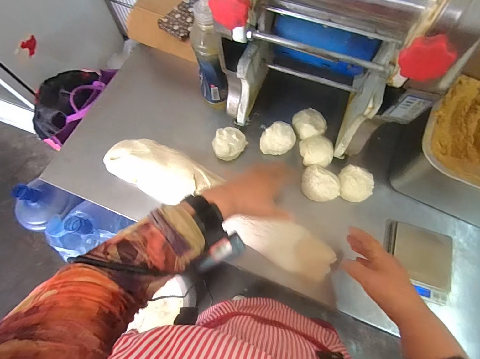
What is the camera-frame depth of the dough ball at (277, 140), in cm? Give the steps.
Edge pixels: (259, 138), (296, 138)
True size across the line of sight ≈ 7.8 cm
Apparent size = 296 - 259 = 37 px
Focal length ≈ 250 px
Distance = focal length * true size / apparent size = 250 * 7.8 / 37 = 52.7 cm
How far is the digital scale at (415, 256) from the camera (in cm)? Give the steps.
Edge pixels: (387, 220), (445, 304)
True size across the line of sight ≈ 18.7 cm
Apparent size = sqrt((445 - 387)^2 + (304 - 220)^2) = 102 px
Distance = focal length * true size / apparent size = 250 * 18.7 / 102 = 45.8 cm
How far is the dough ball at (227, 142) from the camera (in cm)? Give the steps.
Edge pixels: (211, 143), (248, 143)
True size across the line of sight ≈ 7.8 cm
Apparent size = 248 - 211 = 37 px
Distance = focal length * true size / apparent size = 250 * 7.8 / 37 = 52.7 cm
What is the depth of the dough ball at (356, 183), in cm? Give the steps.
Edge pixels: (356, 165), (356, 202)
True size across the line of sight ≈ 7.5 cm
Apparent size = 202 - 165 = 37 px
Distance = focal length * true size / apparent size = 250 * 7.5 / 37 = 50.7 cm
